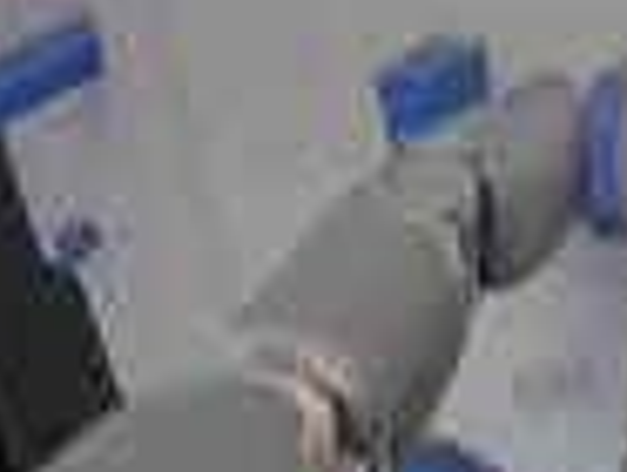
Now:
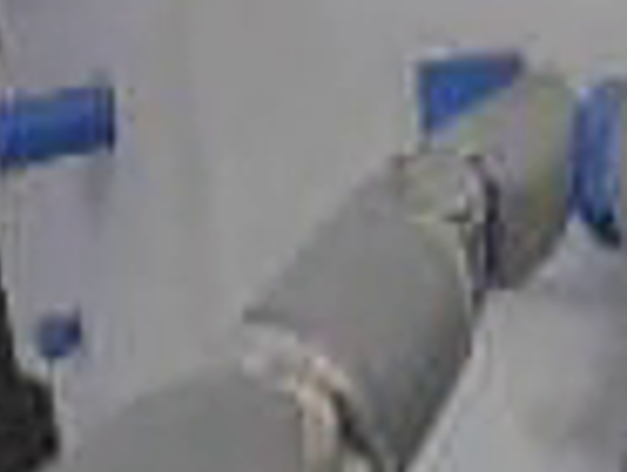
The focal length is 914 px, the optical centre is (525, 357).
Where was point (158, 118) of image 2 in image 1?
[144, 51]
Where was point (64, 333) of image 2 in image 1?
[82, 237]
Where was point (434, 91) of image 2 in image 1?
[395, 107]
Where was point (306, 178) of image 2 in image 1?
[293, 119]
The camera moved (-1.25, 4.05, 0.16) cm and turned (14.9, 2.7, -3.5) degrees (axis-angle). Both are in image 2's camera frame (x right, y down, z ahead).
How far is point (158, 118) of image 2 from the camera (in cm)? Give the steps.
Same point in image 1: (144, 51)
Lens distortion: too large to triangulate
Depth ≈ 23.3 cm
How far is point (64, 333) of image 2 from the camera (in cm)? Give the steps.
Same point in image 1: (82, 237)
Lens distortion: too large to triangulate
Depth ≈ 28.1 cm
